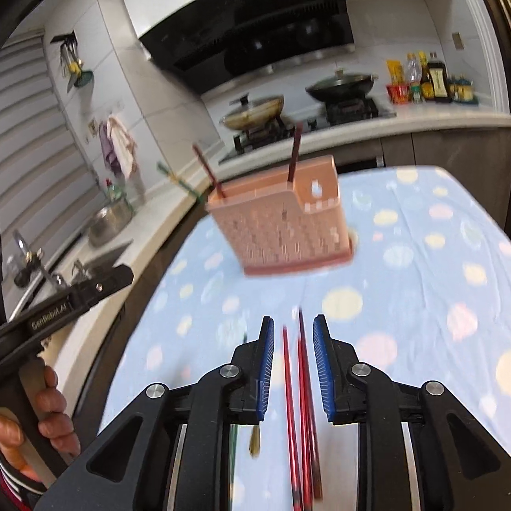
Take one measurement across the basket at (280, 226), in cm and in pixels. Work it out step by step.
True span ≈ 16.0 cm
Edges: (267, 171), (288, 272)
Apparent span = √((288 - 267)² + (272 - 171)²) = 103 px
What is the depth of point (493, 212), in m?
0.84
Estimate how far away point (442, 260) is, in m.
0.30
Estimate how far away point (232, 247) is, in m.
0.38
